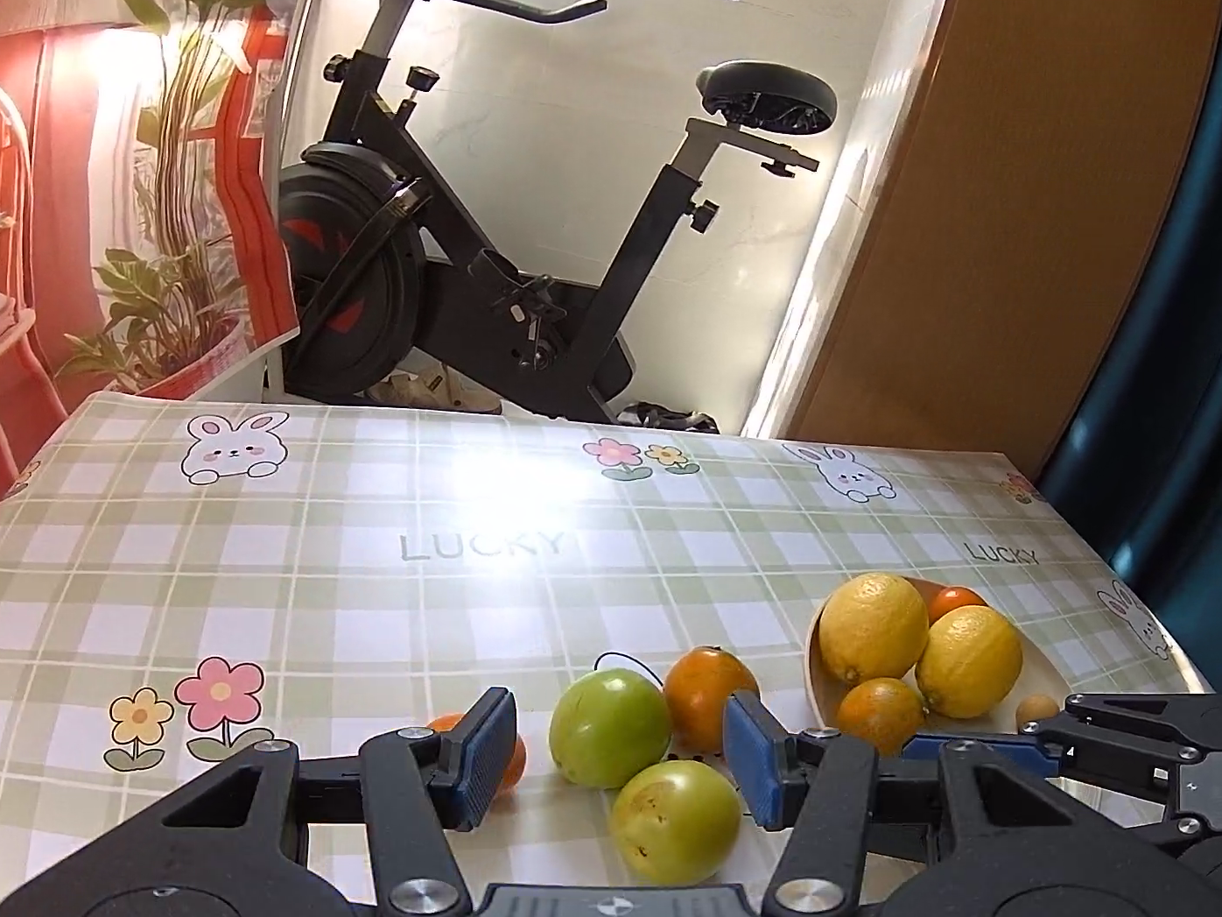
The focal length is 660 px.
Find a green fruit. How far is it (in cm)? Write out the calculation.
Pixel: (612, 725)
Endpoints: (556, 764), (659, 691)
Size in pixels = sqrt((659 - 556)^2 + (764 - 691)^2) = 126 px
Physical size ≈ 4.8 cm
Distance from the camera = focal length * physical size / size in pixels = 660 * 4.8 / 126 = 25.1 cm
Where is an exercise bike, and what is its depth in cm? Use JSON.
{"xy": [544, 342], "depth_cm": 104.8}
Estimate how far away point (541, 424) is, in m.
0.461
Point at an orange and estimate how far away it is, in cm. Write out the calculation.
Pixel: (699, 686)
Endpoints: (677, 736), (733, 655)
Size in pixels = sqrt((733 - 677)^2 + (736 - 655)^2) = 98 px
Physical size ≈ 4.0 cm
Distance from the camera = focal length * physical size / size in pixels = 660 * 4.0 / 98 = 26.9 cm
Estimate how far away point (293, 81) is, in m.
0.997
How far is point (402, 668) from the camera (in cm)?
27.3
